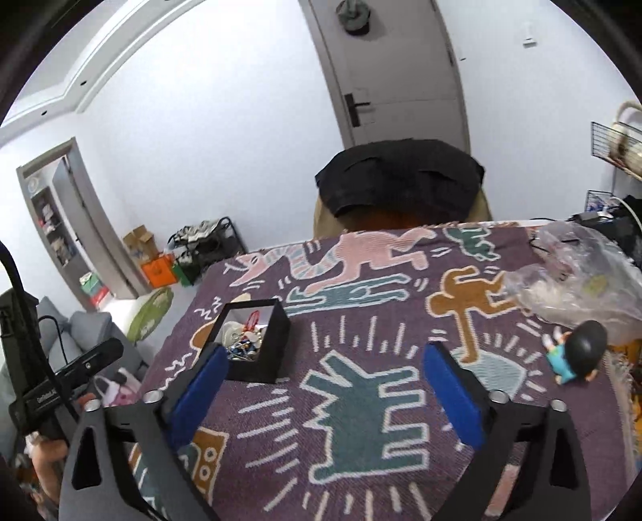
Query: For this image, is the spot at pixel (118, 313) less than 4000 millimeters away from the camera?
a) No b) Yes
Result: b
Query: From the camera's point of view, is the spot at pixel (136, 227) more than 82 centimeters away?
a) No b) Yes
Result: b
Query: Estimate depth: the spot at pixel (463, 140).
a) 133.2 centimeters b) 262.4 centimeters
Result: a
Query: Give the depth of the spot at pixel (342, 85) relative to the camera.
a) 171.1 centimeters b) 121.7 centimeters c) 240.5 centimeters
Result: b
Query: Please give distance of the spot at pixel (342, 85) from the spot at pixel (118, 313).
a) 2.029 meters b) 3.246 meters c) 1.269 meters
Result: b
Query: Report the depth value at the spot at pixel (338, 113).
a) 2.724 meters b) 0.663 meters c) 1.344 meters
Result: c
